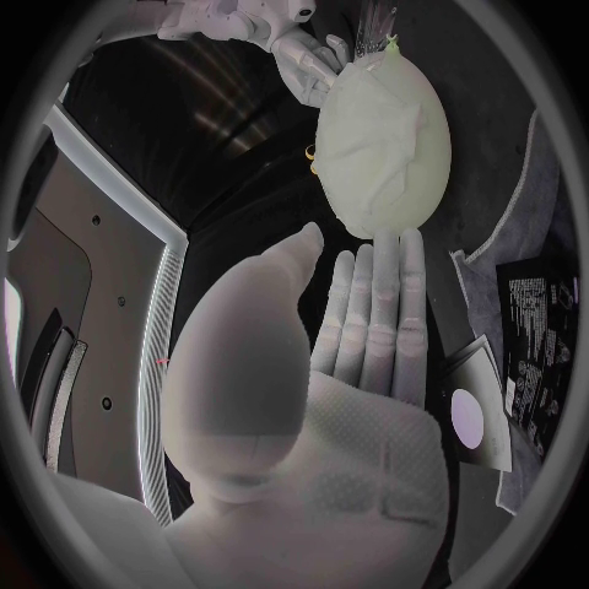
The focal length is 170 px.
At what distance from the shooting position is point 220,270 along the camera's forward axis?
1155mm

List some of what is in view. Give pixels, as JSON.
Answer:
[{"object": "sheet face mask", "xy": [367, 146]}]
